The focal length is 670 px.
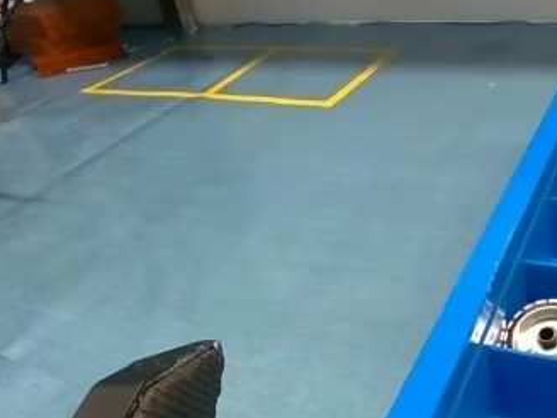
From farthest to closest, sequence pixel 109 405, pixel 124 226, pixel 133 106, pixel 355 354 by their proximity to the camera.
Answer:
pixel 133 106
pixel 124 226
pixel 355 354
pixel 109 405

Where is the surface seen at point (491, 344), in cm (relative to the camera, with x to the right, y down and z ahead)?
(7.8, 5.0, 23.4)

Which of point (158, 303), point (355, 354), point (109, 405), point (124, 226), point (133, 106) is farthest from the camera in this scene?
point (133, 106)

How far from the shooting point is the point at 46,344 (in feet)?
1.22

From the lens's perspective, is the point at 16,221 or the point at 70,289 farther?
the point at 16,221

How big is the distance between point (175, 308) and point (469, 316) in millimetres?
198

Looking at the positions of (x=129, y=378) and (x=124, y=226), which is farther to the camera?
(x=124, y=226)

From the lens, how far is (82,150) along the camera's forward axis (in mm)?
634

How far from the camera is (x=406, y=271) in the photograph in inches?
14.14

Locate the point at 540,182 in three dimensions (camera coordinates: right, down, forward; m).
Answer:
(0.120, -0.012, 0.295)

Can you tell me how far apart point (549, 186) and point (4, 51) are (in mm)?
803

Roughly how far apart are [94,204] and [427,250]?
0.876 feet

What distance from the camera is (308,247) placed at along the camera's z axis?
0.40 metres

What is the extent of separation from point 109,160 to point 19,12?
1.354ft

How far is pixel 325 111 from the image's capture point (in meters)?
0.61

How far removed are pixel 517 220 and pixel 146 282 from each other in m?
0.23

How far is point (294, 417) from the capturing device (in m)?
0.28

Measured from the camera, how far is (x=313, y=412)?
0.928 ft

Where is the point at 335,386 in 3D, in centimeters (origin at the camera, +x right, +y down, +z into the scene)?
(2.6, 8.0, 29.3)

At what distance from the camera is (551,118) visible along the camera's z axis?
0.34m

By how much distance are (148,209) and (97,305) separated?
0.379 ft

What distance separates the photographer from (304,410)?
285 millimetres

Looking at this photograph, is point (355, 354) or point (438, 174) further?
point (438, 174)
